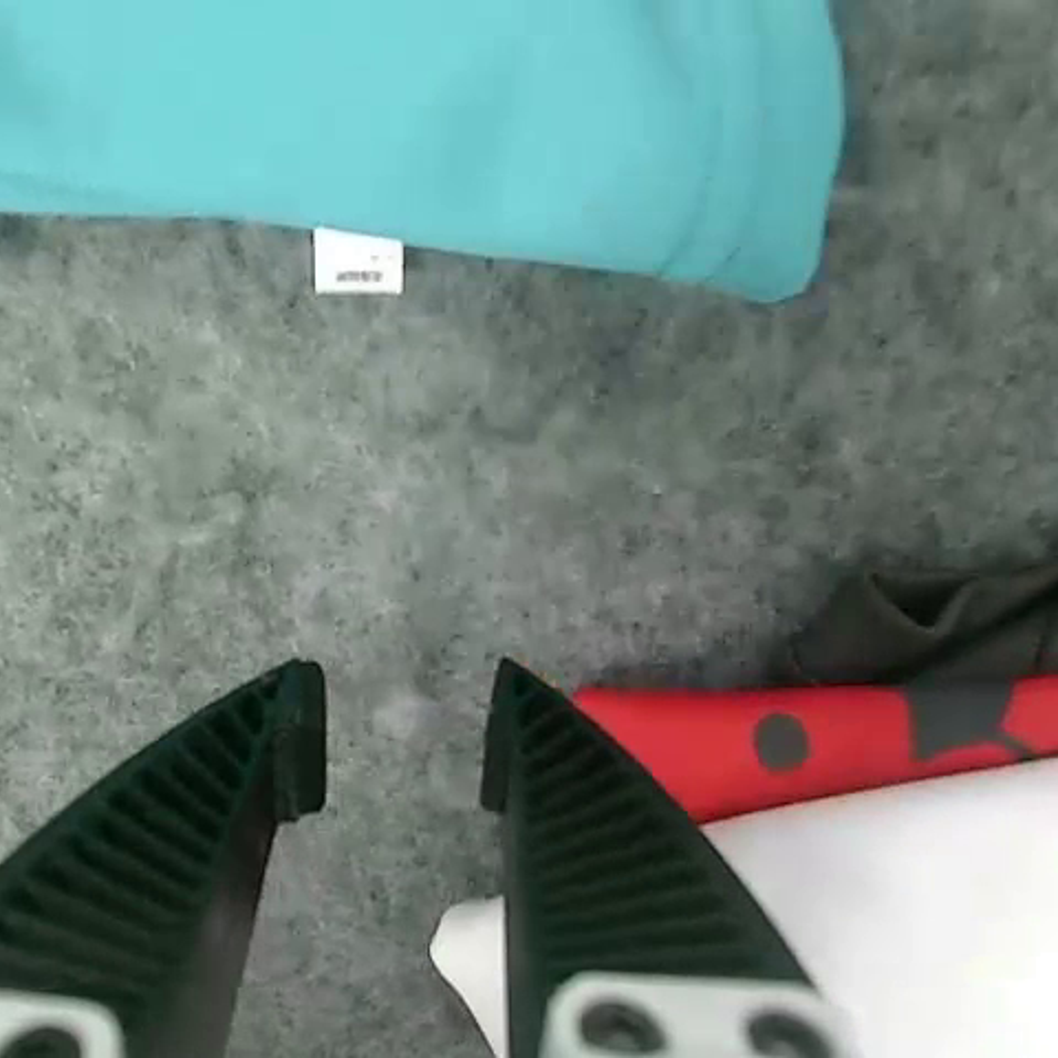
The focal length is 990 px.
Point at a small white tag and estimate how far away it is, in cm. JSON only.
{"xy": [360, 265], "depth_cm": 15.0}
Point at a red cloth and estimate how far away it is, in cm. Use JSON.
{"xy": [834, 737], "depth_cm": 16.5}
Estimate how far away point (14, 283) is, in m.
0.160
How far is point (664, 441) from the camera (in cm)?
17.2
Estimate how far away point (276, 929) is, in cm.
20.2
